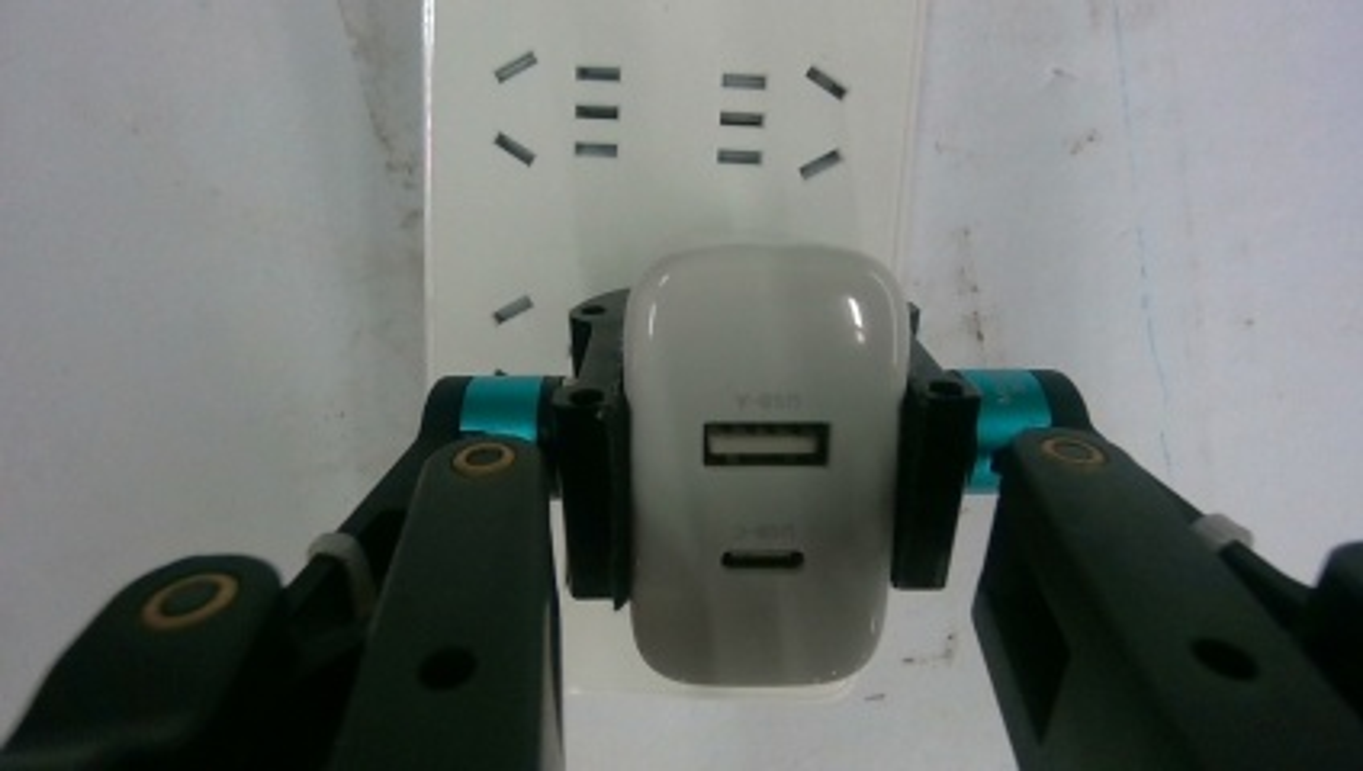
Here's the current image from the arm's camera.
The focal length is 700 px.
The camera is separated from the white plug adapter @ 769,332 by 6.1 centimeters.
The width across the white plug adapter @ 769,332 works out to 2.4 centimeters.
